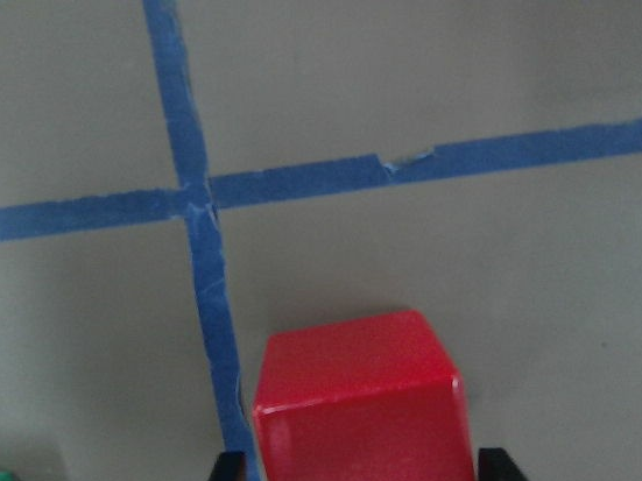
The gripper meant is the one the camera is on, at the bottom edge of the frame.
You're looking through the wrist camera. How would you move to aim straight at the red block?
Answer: 0.1in to the left; 1.2in up
